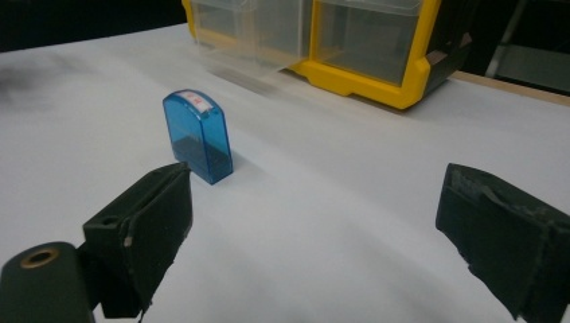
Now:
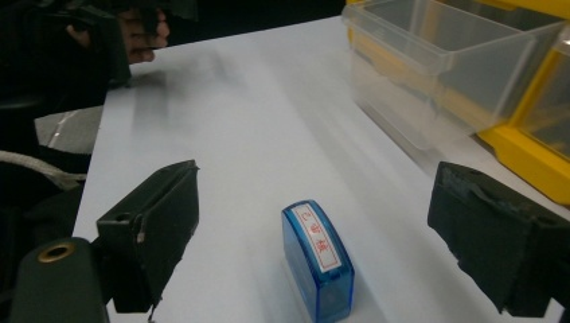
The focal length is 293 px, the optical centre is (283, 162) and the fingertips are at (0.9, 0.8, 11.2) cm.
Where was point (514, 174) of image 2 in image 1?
[323, 89]
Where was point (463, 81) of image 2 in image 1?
[269, 35]
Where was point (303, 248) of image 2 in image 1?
[184, 106]
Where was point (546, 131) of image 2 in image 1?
[333, 60]
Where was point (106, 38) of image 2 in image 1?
out of view
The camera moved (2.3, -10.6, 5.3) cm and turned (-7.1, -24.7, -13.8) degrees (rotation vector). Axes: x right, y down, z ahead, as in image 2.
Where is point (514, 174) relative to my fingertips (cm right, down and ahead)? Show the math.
Same point in image 1: (323, 89)
Lens distortion: small
With the camera's turn undone = (323, 89) rotated by (7.1, 24.7, 13.8) degrees = (501, 63)
Disparity in y = 63 - 174 = -111 px
Pixels from centre = 63 - 162 = -99 px
Depth = (focal length * move down - pixels from centre * move ahead) / disparity = (293 * (-10.6) - (-99) * 5.3) / (-111) = (-3105.8 - (-524.7)) / (-111) = -2581.1 / (-111) = 23.3 cm
Right of the camera ~ 18.6 cm
Down from the camera ~ 1.0 cm
From the fingertips = (right, down, depth) - fingertips = (18.6, 1.0, 23.3) - (0.9, 0.8, 11.2) = (17.7, 0.2, 12.1) cm
Between the fingers? no
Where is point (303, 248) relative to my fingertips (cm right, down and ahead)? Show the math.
Same point in image 1: (184, 106)
Lens distortion: small
With the camera's turn undone = (184, 106) rotated by (7.1, 24.7, 13.8) degrees = (332, 63)
Disparity in y = 63 - 248 = -185 px
Pixels from centre = 63 - 162 = -99 px
Depth = (focal length * move down - pixels from centre * move ahead) / disparity = (293 * (-10.6) - (-99) * 5.3) / (-185) = (-3105.8 - (-524.7)) / (-185) = -2581.1 / (-185) = 14.0 cm
Right of the camera = (x - centre x) * depth / focal length = (303 - 283) * 14.0 / 293 = 1.0 cm
Down from the camera = (y - centre y) * depth / focal length = (248 - 162) * 14.0 / 293 = 4.1 cm
From the fingertips = (right, down, depth) - fingertips = (1.0, 4.1, 14.0) - (0.9, 0.8, 11.2) = (0.1, 3.3, 2.8) cm
Between the fingers? no
